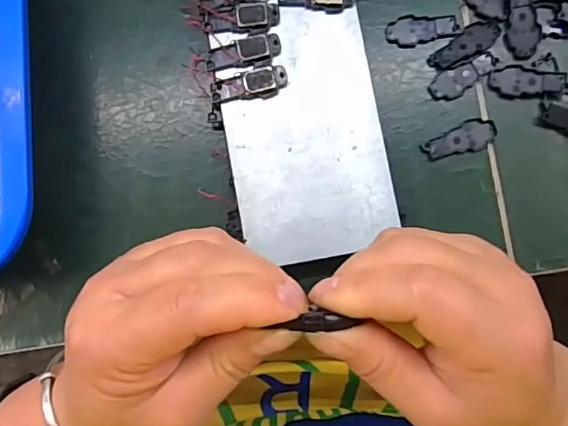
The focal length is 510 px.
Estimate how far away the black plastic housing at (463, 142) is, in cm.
27.6
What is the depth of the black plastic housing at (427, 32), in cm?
28.0
